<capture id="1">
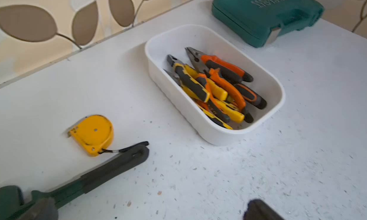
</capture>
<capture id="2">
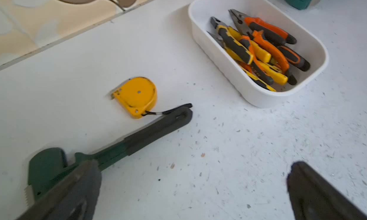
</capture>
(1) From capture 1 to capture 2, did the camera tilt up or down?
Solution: down
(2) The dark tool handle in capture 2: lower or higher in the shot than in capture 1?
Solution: higher
